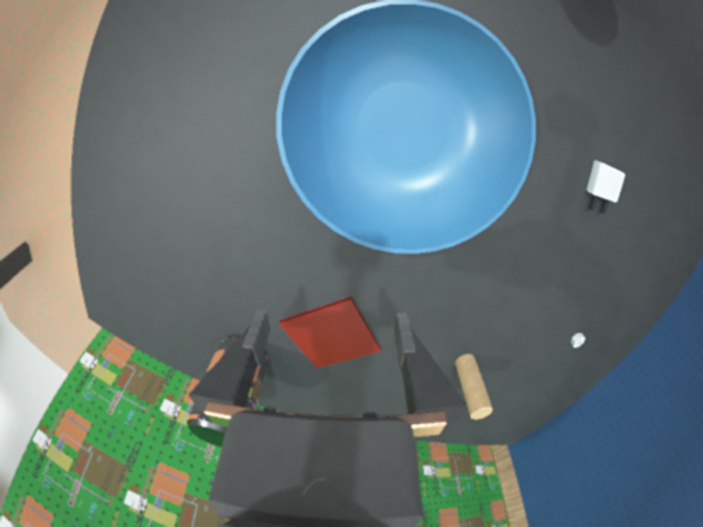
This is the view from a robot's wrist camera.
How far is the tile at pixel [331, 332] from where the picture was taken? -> 289 mm
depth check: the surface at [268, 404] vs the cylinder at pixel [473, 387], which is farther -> The surface at [268, 404]
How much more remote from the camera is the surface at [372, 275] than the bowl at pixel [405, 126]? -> 73 mm
